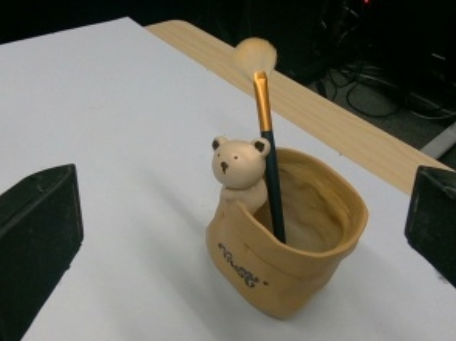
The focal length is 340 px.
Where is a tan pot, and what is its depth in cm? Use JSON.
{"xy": [277, 273], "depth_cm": 17.2}
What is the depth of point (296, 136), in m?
0.339
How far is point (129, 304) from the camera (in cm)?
20.7
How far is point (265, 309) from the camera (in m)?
0.199
